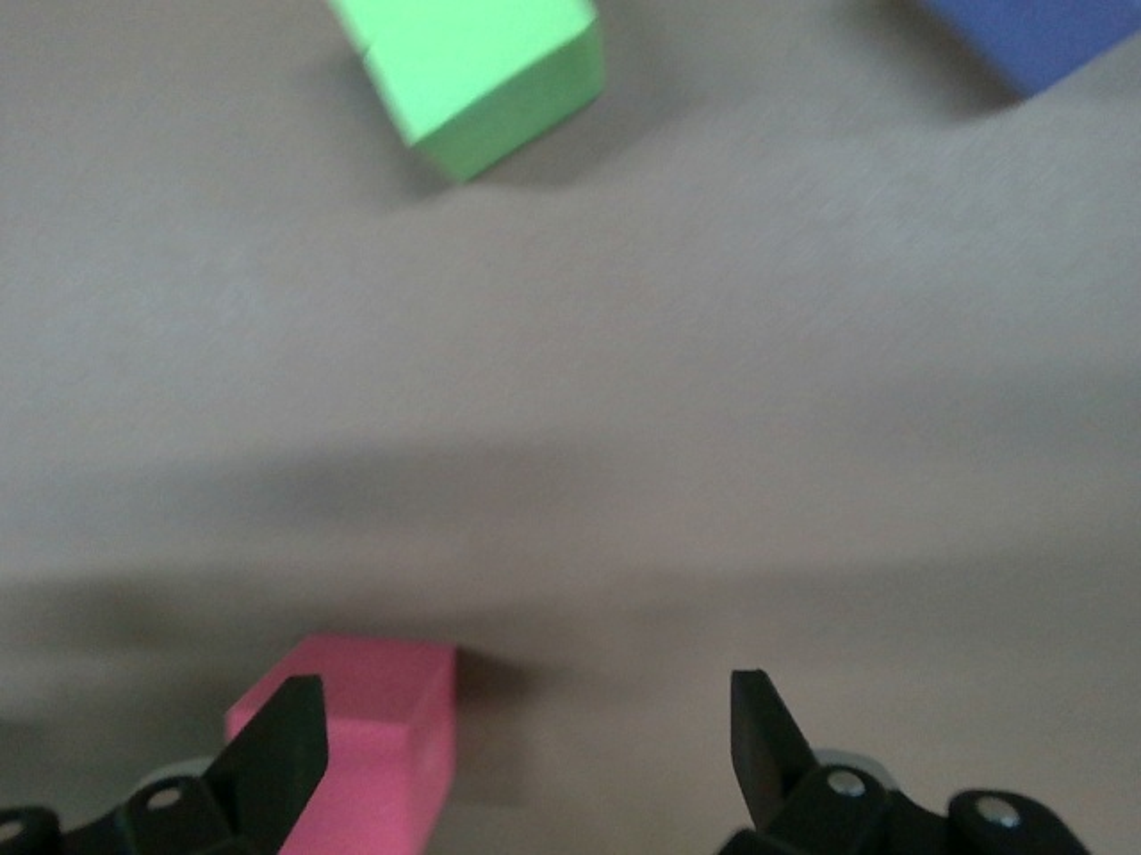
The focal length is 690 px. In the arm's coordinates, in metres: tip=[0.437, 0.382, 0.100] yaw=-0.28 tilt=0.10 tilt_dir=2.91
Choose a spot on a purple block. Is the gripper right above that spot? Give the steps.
Purple block: at (1036, 43)
Where the gripper would land: (571, 554)
Offset right in the picture ≈ 0.147 m
Offset up in the picture ≈ 0.169 m
Picture right, in the arm's axes = (cos(yaw), sin(yaw)) = (cos(-0.28), sin(-0.28)) = (0.961, -0.276)
Picture up, in the arm's axes = (-sin(yaw), cos(yaw)) = (0.276, 0.961)
Move = offset right · picture right + offset up · picture up = 0.147 · (0.961, -0.276) + 0.169 · (0.276, 0.961) = (0.188, 0.122) m
Goal = tip + move = (0.437, 0.382) + (0.188, 0.122) = (0.625, 0.504) m
Distance to move = √(0.188² + 0.122²) = 0.224 m
Lined up (within 0.02 m)? 0.224 ≥ 0.02, so no
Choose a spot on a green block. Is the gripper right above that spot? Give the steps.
Green block: at (473, 75)
Where the gripper would land: (571, 554)
Offset right in the picture ≈ -0.019 m
Offset up in the picture ≈ 0.153 m
Picture right, in the arm's axes = (cos(yaw), sin(yaw)) = (cos(-0.28), sin(-0.28)) = (0.961, -0.276)
Picture up, in the arm's axes = (-sin(yaw), cos(yaw)) = (0.276, 0.961)
Move = offset right · picture right + offset up · picture up = -0.019 · (0.961, -0.276) + 0.153 · (0.276, 0.961) = (0.024, 0.152) m
Goal = tip + move = (0.437, 0.382) + (0.024, 0.152) = (0.461, 0.534) m
Distance to move = √(0.024² + 0.152²) = 0.154 m
Lined up (within 0.02 m)? 0.154 ≥ 0.02, so no
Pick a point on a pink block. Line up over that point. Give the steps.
Pink block: at (389, 690)
Where the gripper would land: (571, 554)
Offset right in the picture ≈ -0.059 m
Offset up in the picture ≈ -0.037 m
Picture right, in the arm's axes = (cos(yaw), sin(yaw)) = (cos(-0.28), sin(-0.28)) = (0.961, -0.276)
Picture up, in the arm's axes = (-sin(yaw), cos(yaw)) = (0.276, 0.961)
Move = offset right · picture right + offset up · picture up = -0.059 · (0.961, -0.276) + (-0.037) · (0.276, 0.961) = (-0.067, -0.019) m
Goal = tip + move = (0.437, 0.382) + (-0.067, -0.019) = (0.370, 0.363) m
Distance to move = √((-0.067)² + (-0.019)²) = 0.070 m
Lined up already (within 0.02 m)? 0.070 ≥ 0.02, so no
